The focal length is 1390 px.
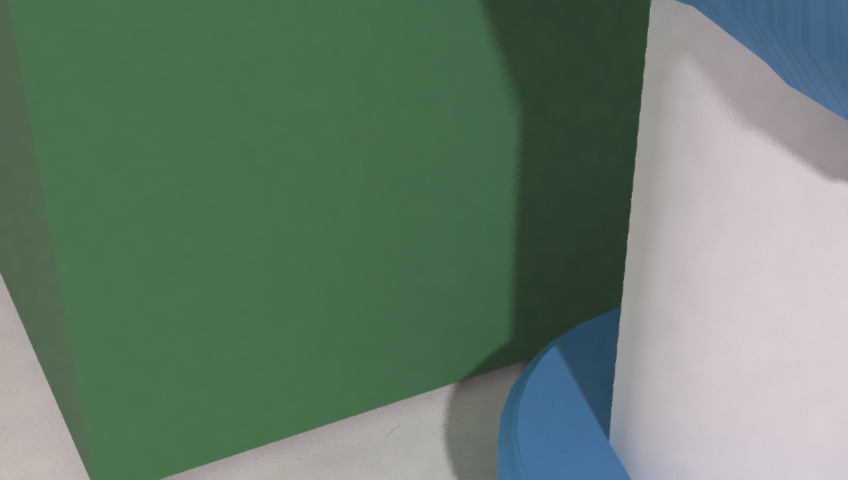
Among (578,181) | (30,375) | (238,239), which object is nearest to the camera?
(238,239)

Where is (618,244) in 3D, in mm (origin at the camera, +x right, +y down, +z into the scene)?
(51, 1, 367)

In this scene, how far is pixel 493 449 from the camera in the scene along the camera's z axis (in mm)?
348

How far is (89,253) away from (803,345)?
0.147m

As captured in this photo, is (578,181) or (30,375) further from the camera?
(30,375)

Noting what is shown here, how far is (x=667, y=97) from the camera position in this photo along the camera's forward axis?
0.793 ft

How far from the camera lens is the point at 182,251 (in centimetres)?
30.5

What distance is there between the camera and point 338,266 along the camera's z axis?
1.073 ft

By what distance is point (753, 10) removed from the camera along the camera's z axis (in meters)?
0.204

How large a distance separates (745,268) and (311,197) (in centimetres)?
11.0

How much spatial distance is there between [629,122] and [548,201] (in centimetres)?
2.8

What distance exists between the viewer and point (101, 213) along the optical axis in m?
0.291

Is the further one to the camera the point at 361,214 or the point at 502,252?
the point at 502,252

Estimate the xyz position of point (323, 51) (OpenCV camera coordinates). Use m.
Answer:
(-0.021, -0.040, 0.295)

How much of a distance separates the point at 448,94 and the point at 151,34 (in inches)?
2.87

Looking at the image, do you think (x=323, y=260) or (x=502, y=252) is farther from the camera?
(x=502, y=252)

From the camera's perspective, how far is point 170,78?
0.282m

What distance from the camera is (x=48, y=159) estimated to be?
10.97 inches

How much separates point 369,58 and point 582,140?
0.067 metres

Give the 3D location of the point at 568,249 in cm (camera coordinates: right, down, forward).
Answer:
(3.7, 0.2, 35.9)

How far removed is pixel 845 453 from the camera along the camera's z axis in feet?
0.851

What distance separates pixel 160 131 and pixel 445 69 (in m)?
0.067

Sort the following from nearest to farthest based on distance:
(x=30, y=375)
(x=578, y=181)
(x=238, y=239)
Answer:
(x=238, y=239) < (x=578, y=181) < (x=30, y=375)
